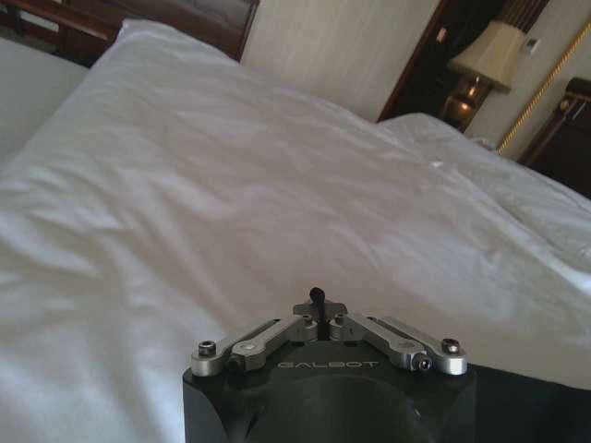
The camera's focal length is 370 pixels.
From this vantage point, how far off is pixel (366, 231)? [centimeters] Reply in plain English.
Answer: The estimated depth of pixel (366, 231) from the camera is 48.7 cm.
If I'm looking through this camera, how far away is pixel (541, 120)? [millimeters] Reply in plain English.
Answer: The distance from the camera to pixel (541, 120) is 2141 mm.
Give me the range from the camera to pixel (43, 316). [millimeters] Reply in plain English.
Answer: In camera coordinates, pixel (43, 316) has a depth of 199 mm.
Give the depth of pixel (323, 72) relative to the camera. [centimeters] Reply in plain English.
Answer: From the viewpoint of this photo, pixel (323, 72) is 335.2 cm away.
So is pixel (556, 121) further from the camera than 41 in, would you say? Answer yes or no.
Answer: Yes
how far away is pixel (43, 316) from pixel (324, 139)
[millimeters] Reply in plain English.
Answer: A straight line from pixel (324, 139) to pixel (43, 316) would be 713 mm long.
